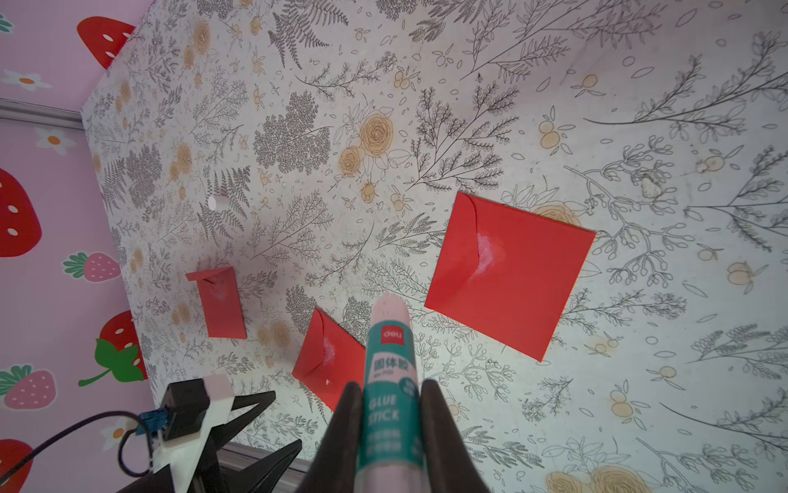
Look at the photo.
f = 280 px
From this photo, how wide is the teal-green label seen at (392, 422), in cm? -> around 1.6 centimeters
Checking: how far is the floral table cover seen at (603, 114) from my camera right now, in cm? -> around 19.9 centimeters
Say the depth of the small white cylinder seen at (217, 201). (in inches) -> around 16.1 inches
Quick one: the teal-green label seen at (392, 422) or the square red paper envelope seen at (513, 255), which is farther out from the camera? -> the square red paper envelope
